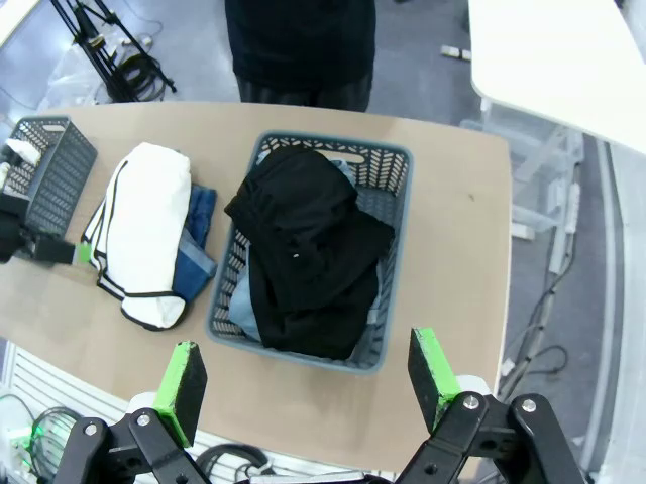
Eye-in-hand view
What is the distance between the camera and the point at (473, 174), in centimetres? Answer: 59.3
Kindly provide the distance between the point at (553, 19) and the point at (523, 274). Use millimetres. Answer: 1050
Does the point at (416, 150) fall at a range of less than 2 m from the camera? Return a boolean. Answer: true
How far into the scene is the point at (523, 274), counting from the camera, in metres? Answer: 1.423
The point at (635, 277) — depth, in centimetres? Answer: 121.4
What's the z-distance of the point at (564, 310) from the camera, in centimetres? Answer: 134.6
